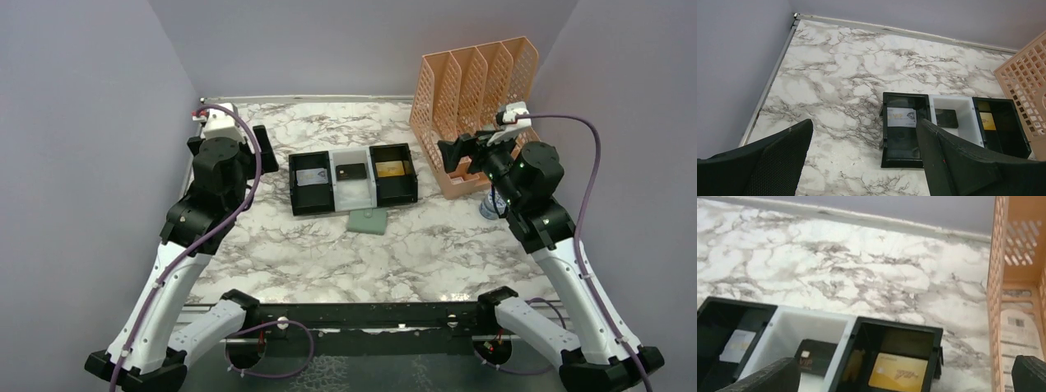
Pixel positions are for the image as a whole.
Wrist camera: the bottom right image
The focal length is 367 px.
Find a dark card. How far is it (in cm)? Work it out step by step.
Position in the image: (815, 357)
Edges: (809, 374), (818, 340)
Size in pixels = √((818 - 809)² + (374 - 340)²) = 35 px
Physical size ≈ 5.2 cm
Depth = focal length · physical size / size in pixels = 367 · 5.2 / 35 = 54.5 cm
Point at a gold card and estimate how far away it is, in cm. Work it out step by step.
Position in the image: (898, 374)
Edges: (894, 390), (901, 355)
Size in pixels = √((901 - 894)² + (390 - 355)²) = 36 px
Physical size ≈ 5.2 cm
Depth = focal length · physical size / size in pixels = 367 · 5.2 / 36 = 53.0 cm
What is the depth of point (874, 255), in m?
0.683
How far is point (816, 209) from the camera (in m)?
0.777
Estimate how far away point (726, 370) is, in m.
0.553
